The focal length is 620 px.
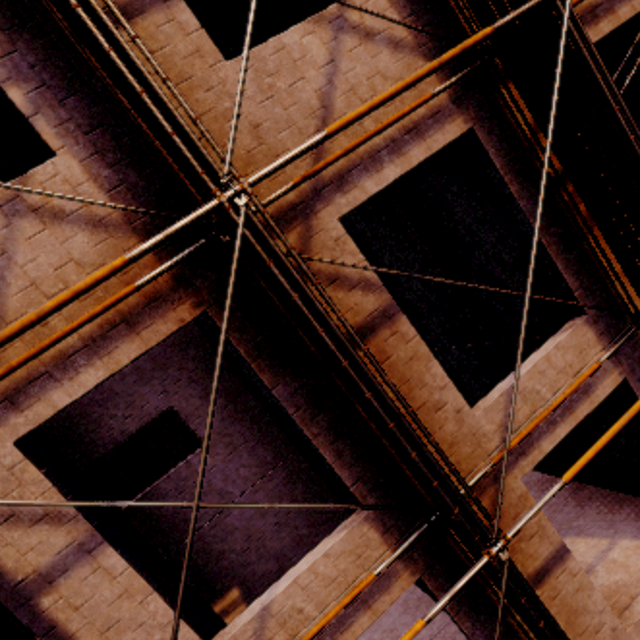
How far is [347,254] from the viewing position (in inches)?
290

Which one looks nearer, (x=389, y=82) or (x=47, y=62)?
(x=47, y=62)

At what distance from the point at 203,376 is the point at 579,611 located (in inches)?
383

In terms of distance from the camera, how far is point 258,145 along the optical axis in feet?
23.8

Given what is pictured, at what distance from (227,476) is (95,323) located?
28.5 ft

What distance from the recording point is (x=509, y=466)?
759 centimetres

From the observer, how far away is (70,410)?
14.1 metres

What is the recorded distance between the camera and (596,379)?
8.01 meters

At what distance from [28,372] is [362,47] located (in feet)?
16.6

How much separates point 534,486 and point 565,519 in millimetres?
1981

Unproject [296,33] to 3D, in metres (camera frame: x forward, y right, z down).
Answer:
(7.49, -0.18, -3.15)

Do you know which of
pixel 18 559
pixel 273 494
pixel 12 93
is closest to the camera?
pixel 18 559

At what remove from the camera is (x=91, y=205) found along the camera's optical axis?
269 inches

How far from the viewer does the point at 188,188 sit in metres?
6.81

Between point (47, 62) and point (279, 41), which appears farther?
point (279, 41)

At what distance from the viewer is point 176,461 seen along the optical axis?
1829cm

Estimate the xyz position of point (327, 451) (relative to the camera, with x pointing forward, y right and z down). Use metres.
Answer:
(7.10, 0.12, 1.53)

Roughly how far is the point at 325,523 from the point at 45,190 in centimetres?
1069

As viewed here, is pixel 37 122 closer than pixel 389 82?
Yes

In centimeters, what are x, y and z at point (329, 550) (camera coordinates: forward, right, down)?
(699, 13, 266)

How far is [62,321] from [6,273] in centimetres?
63

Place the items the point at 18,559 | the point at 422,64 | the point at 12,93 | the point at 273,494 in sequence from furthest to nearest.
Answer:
1. the point at 273,494
2. the point at 422,64
3. the point at 12,93
4. the point at 18,559

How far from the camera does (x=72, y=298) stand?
503 cm
